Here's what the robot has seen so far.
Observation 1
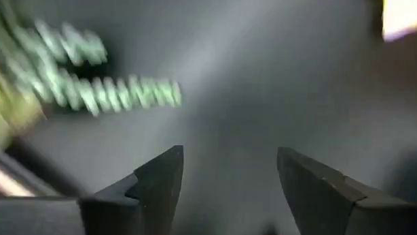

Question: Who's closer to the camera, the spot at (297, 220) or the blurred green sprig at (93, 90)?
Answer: The spot at (297, 220).

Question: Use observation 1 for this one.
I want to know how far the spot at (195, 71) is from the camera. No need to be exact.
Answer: The depth is 9 in.

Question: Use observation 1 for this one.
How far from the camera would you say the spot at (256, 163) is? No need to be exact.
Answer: Roughly 9 in from the viewpoint.

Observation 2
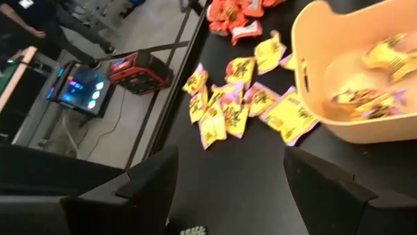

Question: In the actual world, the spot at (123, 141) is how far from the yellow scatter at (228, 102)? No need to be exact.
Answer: About 76 in, straight-line.

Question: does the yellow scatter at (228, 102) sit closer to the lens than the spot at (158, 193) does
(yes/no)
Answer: No

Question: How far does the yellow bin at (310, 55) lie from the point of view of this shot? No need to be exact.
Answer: Close to 13 in.

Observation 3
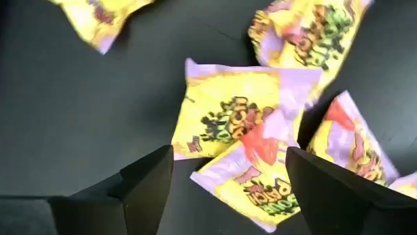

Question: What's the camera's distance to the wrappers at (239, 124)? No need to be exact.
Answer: Maybe 5 in.

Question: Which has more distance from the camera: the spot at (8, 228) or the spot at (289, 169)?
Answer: The spot at (289, 169), by depth.

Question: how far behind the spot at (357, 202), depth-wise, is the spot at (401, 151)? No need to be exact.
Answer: About 4 in further away.

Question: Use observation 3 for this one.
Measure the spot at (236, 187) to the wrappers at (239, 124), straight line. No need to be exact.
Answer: About 2 in.

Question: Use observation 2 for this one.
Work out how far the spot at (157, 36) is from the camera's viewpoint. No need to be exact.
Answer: Its depth is about 102 in.

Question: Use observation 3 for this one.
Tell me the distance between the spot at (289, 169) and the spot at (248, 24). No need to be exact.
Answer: Around 4 in.

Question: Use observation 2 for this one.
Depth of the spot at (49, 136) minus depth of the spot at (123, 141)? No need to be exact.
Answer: 18 in more distance.

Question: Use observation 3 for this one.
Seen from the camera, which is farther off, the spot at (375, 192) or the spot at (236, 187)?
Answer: That would be the spot at (236, 187).

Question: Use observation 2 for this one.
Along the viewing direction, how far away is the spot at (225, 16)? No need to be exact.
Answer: Around 21 in.

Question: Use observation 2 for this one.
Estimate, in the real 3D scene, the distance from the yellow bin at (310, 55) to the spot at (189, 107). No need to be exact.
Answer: Close to 12 in.

